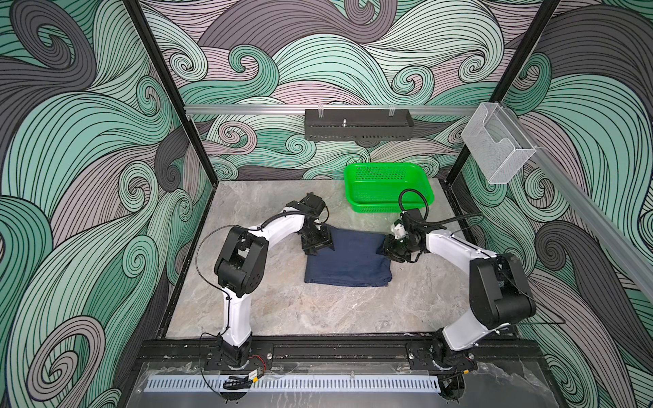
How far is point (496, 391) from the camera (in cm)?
69.8
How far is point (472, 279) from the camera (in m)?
0.491
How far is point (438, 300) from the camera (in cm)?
86.7
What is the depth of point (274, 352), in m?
0.759
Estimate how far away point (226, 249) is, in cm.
54.0
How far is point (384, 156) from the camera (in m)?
1.198
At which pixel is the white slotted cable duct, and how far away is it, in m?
(409, 383), 0.712 m
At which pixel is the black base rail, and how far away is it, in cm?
(338, 354), 76.2 cm
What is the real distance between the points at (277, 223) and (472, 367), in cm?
71.3
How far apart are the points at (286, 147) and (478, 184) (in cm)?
87.2
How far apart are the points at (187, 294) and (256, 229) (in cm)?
52.6
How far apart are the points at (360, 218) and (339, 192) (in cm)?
17.7
